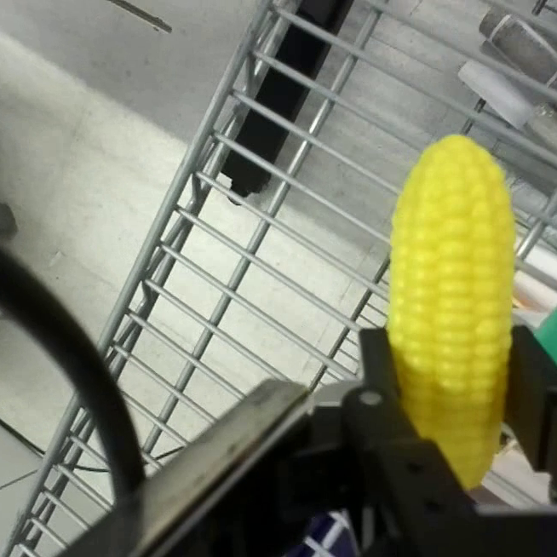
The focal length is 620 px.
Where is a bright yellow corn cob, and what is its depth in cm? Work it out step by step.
Position in the image: (450, 305)
Edges: (389, 308), (510, 313)
Size in the image = sqrt((510 - 389)^2 + (313 - 308)^2) = 121 px
Physical size ≈ 3.0 cm
Depth = focal length * physical size / size in the image = 620 * 3.0 / 121 = 15.4 cm
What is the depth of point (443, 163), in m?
0.153
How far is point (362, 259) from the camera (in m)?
1.035
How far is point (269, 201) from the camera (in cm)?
107.0
